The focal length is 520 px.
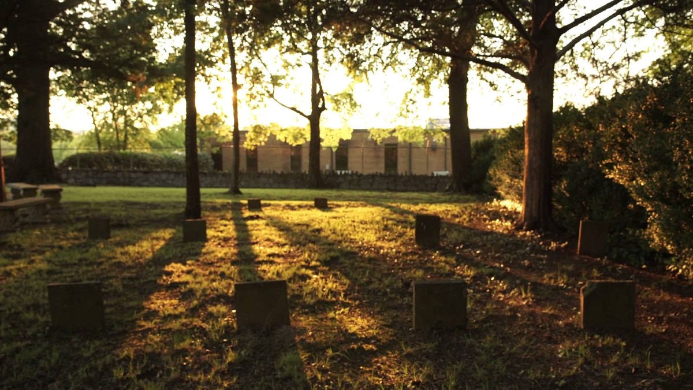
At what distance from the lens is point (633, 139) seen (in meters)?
6.22

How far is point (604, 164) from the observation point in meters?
7.33

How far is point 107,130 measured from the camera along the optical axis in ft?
173

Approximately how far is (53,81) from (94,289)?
82.8 ft

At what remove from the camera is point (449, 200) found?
1852cm

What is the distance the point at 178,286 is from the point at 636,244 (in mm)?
6084

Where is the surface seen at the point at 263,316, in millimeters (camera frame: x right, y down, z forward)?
(-723, 1051, 4488)

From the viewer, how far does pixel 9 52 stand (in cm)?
1212

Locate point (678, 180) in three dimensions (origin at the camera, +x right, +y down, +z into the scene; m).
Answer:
(3.21, -0.14, 5.00)

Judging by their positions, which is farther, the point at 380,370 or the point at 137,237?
the point at 137,237

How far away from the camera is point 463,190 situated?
70.4 ft

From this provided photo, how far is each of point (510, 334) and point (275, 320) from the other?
6.58ft

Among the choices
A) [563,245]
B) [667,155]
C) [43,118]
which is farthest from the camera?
[43,118]

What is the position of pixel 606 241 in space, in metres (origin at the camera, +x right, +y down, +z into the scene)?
(3.66, 0.65, 7.31)

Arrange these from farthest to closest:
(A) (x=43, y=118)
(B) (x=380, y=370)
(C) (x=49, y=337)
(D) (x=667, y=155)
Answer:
(A) (x=43, y=118), (D) (x=667, y=155), (C) (x=49, y=337), (B) (x=380, y=370)

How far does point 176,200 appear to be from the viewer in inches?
714

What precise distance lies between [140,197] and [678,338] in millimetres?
18554

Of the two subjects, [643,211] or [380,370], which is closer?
[380,370]

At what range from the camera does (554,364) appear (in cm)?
374

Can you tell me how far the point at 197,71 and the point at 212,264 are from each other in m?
10.9

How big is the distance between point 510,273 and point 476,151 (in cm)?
1715

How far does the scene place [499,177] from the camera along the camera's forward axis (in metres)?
13.6

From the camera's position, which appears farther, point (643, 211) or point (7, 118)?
point (7, 118)
